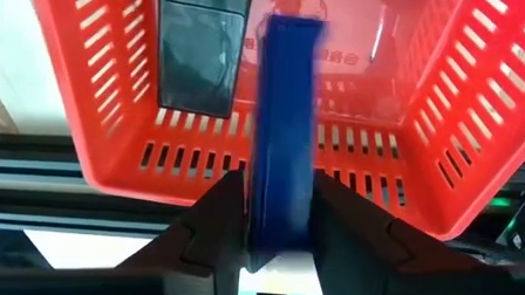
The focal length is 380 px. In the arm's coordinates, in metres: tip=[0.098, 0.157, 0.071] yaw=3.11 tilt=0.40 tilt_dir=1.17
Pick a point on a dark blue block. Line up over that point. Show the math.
Dark blue block: at (286, 117)
Going straight down, the gripper lands at: (283, 191)
Error right in the picture ≈ -0.002 m
Error up in the picture ≈ 0.028 m
Picture right, in the arm's axes = (cos(yaw), sin(yaw)) = (cos(3.11), sin(3.11)) = (-1.000, 0.032)
Picture up, in the arm's axes = (-sin(yaw), cos(yaw)) = (-0.032, -1.000)
Move = error right × picture right + error up × picture up = -0.002 × (-1.000, 0.032) + 0.028 × (-0.032, -1.000) = (0.001, -0.028) m
Goal = tip + move = (0.098, 0.157) + (0.001, -0.028) = (0.099, 0.129) m
Distance to move = √(0.001² + (-0.028)²) = 0.028 m
Lined up to begin with (within 0.02 m)? 0.028 ≥ 0.02, so no
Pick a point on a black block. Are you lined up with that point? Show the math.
Black block: at (200, 47)
Going straight down, the gripper lands at: (283, 191)
Error right in the picture ≈ -0.038 m
Error up in the picture ≈ 0.009 m
Picture right, in the arm's axes = (cos(yaw), sin(yaw)) = (cos(3.11), sin(3.11)) = (-1.000, 0.032)
Picture up, in the arm's axes = (-sin(yaw), cos(yaw)) = (-0.032, -1.000)
Move = error right × picture right + error up × picture up = -0.038 × (-1.000, 0.032) + 0.009 × (-0.032, -1.000) = (0.038, -0.010) m
Goal = tip + move = (0.098, 0.157) + (0.038, -0.010) = (0.136, 0.147) m
Distance to move = √(0.038² + (-0.010)²) = 0.039 m
Lined up (within 0.02 m)? 0.039 ≥ 0.02, so no
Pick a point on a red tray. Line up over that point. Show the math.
Red tray: at (107, 70)
Going straight down, the gripper lands at: (283, 191)
Error right in the picture ≈ -0.070 m
Error up in the picture ≈ 0.007 m
Picture right, in the arm's axes = (cos(yaw), sin(yaw)) = (cos(3.11), sin(3.11)) = (-1.000, 0.032)
Picture up, in the arm's axes = (-sin(yaw), cos(yaw)) = (-0.032, -1.000)
Move = error right × picture right + error up × picture up = -0.070 × (-1.000, 0.032) + 0.007 × (-0.032, -1.000) = (0.070, -0.009) m
Goal = tip + move = (0.098, 0.157) + (0.070, -0.009) = (0.168, 0.148) m
Distance to move = √(0.070² + (-0.009)²) = 0.071 m
Lined up to begin with (within 0.02 m)? 0.071 ≥ 0.02, so no
